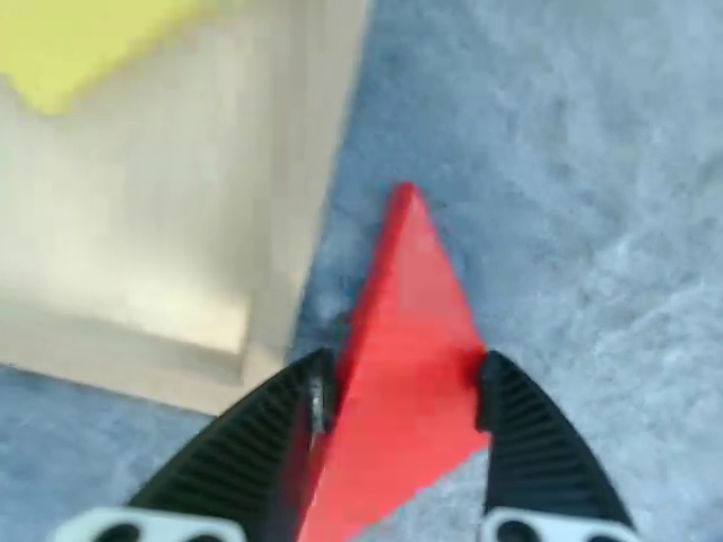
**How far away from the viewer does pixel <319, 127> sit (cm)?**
roughly 10.5 cm

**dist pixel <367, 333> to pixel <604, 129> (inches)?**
roughly 2.7 in

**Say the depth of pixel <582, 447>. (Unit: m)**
roughly 0.091 m

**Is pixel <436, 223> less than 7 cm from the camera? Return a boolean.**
false

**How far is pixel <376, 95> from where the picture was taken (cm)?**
roughly 11.0 cm

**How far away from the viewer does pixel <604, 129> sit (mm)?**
roughly 112 mm

